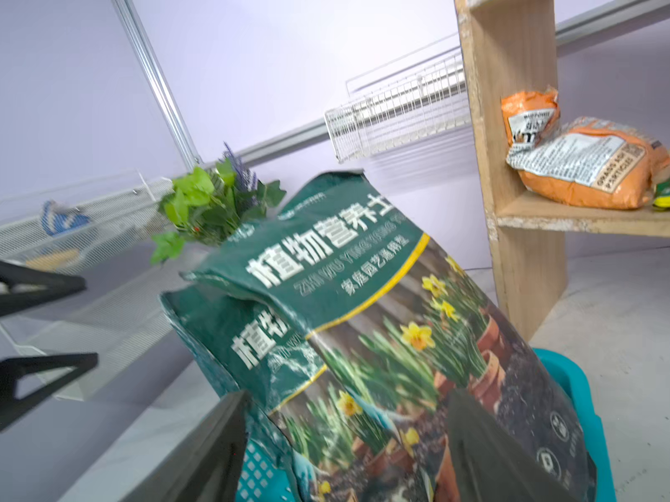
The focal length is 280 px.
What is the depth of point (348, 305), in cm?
20.8
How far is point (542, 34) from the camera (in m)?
0.350
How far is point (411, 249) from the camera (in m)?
0.261
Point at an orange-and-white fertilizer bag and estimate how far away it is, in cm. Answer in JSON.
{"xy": [591, 162], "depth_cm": 27.2}
